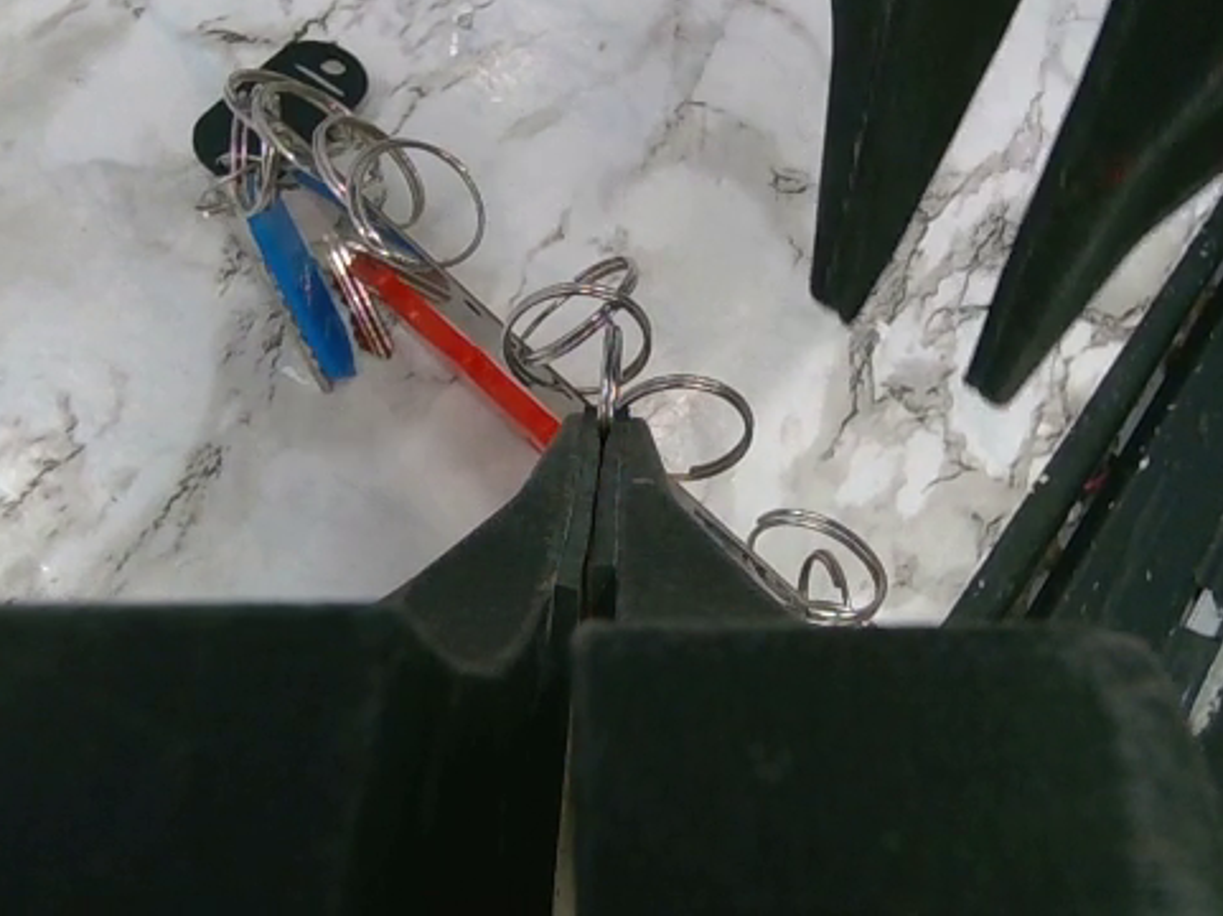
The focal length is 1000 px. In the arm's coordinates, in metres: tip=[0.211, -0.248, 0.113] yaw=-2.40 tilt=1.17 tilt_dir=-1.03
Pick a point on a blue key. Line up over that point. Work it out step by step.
Blue key: pixel (301, 286)
Going straight down, the gripper lands at: (451, 490)
Error right in the picture ≈ -0.039 m
Error up in the picture ≈ 0.040 m
Picture right, in the arm's axes = (cos(yaw), sin(yaw)) = (cos(-2.40), sin(-2.40)) = (-0.737, -0.675)
Picture up, in the arm's axes = (-sin(yaw), cos(yaw)) = (0.675, -0.737)
Move = error right × picture right + error up × picture up = -0.039 × (-0.737, -0.675) + 0.040 × (0.675, -0.737) = (0.056, -0.003) m
New position = tip + move = (0.211, -0.248) + (0.056, -0.003) = (0.267, -0.251) m
Length of the move = √(0.056² + (-0.003)²) = 0.056 m
Lined up before moving (within 0.02 m)? 0.056 ≥ 0.02, so no
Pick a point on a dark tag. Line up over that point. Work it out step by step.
Dark tag: pixel (296, 113)
Going straight down, the gripper lands at: (451, 490)
Error right in the picture ≈ -0.043 m
Error up in the picture ≈ 0.082 m
Picture right, in the arm's axes = (cos(yaw), sin(yaw)) = (cos(-2.40), sin(-2.40)) = (-0.737, -0.675)
Picture up, in the arm's axes = (-sin(yaw), cos(yaw)) = (0.675, -0.737)
Move = error right × picture right + error up × picture up = -0.043 × (-0.737, -0.675) + 0.082 × (0.675, -0.737) = (0.087, -0.031) m
New position = tip + move = (0.211, -0.248) + (0.087, -0.031) = (0.298, -0.279) m
Length of the move = √(0.087² + (-0.031)²) = 0.092 m
Lined up before moving (within 0.02 m)? 0.092 ≥ 0.02, so no
